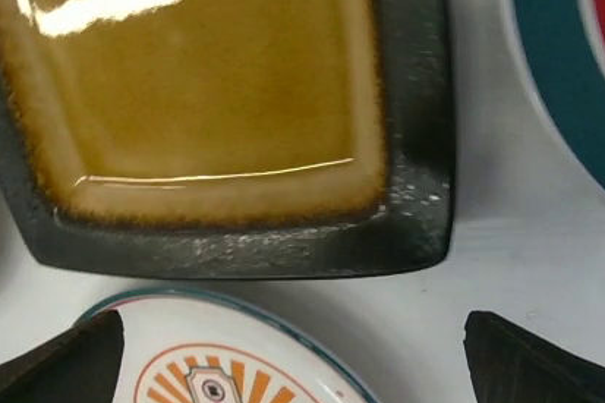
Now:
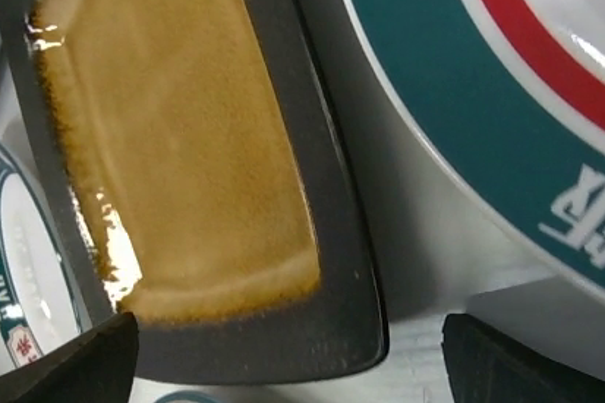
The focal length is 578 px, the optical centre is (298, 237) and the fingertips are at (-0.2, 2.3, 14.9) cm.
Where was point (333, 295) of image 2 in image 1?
[393, 212]
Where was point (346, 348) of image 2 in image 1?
[398, 254]
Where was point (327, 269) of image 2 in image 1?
[394, 190]
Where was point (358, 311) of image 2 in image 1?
[424, 225]
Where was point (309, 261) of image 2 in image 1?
[355, 179]
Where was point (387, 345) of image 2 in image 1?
[445, 252]
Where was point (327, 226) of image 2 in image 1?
[406, 151]
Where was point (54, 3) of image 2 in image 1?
out of view
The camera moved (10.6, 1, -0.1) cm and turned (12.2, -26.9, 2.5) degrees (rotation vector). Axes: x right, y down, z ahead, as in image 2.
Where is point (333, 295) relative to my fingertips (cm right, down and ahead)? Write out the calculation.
Same point in image 1: (393, 212)
Lens distortion: small
Without the rotation = (393, 212) rotated by (-12.2, 26.9, -2.5) degrees = (728, 335)
Disparity in x = 728 - 333 = 395 px
Pixels from centre = 728 - 298 = 430 px
Depth = (focal length · move right - pixels from centre · move ahead) / disparity = (578 · 10.6 - 430 · (-0.1)) / 395 = (6126.8 - (-43)) / 395 = 6169.8 / 395 = 15.6 cm
Right of the camera = (x - centre x) · depth / focal length = (333 - 298) · 15.6 / 578 = 0.9 cm
Down from the camera = (y - centre y) · depth / focal length = (295 - 237) · 15.6 / 578 = 1.6 cm
Offset = (right, down, depth) - fingertips = (0.9, 1.6, 15.6) - (-0.2, 2.3, 14.9) = (1.1, -0.7, 0.7) cm
Is that point where the fingertips would close? maybe
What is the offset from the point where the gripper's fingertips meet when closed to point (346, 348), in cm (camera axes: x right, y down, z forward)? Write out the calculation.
Same point in image 1: (398, 254)
Lens distortion: small
Without the rotation = (398, 254) rotated by (-12.2, 26.9, -2.5) degrees = (744, 389)
Disparity in x = 744 - 346 = 398 px
Pixels from centre = 744 - 298 = 446 px
Depth = (focal length · move right - pixels from centre · move ahead) / disparity = (578 · 10.6 - 446 · (-0.1)) / 398 = (6126.8 - (-44.6)) / 398 = 6171.4 / 398 = 15.5 cm
Right of the camera = (x - centre x) · depth / focal length = (346 - 298) · 15.5 / 578 = 1.3 cm
Down from the camera = (y - centre y) · depth / focal length = (348 - 237) · 15.5 / 578 = 3.0 cm
Offset = (right, down, depth) - fingertips = (1.3, 3.0, 15.5) - (-0.2, 2.3, 14.9) = (1.5, 0.7, 0.6) cm
Is that point where the fingertips would close? yes
